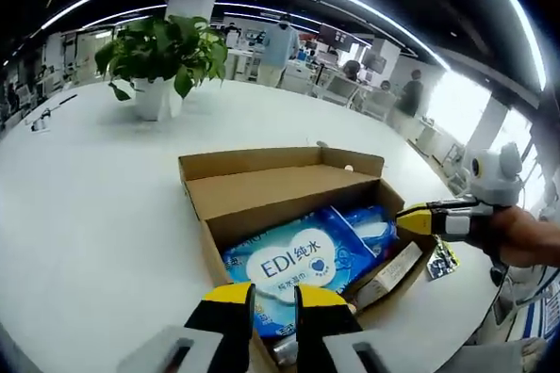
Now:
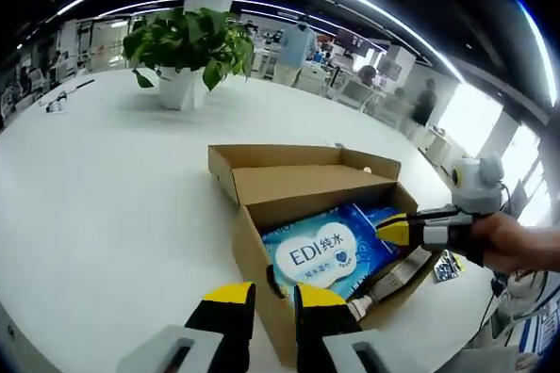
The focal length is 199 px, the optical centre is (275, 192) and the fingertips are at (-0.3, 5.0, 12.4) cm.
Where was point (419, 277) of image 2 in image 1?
[409, 278]
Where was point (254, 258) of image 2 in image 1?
[217, 274]
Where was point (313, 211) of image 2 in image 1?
[287, 218]
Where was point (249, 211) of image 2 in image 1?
[209, 226]
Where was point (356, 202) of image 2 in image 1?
[335, 205]
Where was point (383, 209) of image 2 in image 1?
[367, 209]
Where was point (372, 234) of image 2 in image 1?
[353, 238]
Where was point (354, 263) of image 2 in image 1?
[333, 271]
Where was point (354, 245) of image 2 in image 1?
[332, 251]
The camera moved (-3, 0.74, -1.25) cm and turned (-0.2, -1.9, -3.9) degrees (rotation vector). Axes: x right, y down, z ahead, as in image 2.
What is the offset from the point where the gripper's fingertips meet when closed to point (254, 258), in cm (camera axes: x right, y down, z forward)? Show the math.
Match in image 1: (217, 274)
Lens distortion: too large to triangulate
Depth by eye: about 17.1 cm
Right of the camera: about -1.9 cm
Down from the camera: about 5.9 cm
From the fingertips = (right, down, depth) - fingertips = (-1.9, 5.9, 17.1) - (-0.3, 5.0, 12.4) = (-1.6, 0.9, 4.7) cm
Between the fingers? no
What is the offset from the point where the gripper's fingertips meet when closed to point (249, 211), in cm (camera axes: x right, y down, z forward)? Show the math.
Match in image 1: (209, 226)
Lens distortion: small
Without the rotation = (209, 226) rotated by (0.2, 1.9, 3.9) degrees = (214, 221)
Parallax in x = 214 - 249 = -35 px
Pixels from centre = 214 - 275 = -61 px
Depth = (focal length * move right - pixels from centre * move ahead) / parallax = (199 * (-3) - (-61) * (-1.25)) / (-35) = (-597 - 76.25) / (-35) = -673.25 / (-35) = 19.2 cm
Right of the camera = (x - centre x) * depth / focal length = (249 - 275) * 19.2 / 199 = -2.5 cm
Down from the camera = (y - centre y) * depth / focal length = (211 - 192) * 19.2 / 199 = 1.8 cm
From the fingertips = (right, down, depth) - fingertips = (-2.5, 1.8, 19.2) - (-0.3, 5.0, 12.4) = (-2.2, -3.2, 6.8) cm
Between the fingers? no
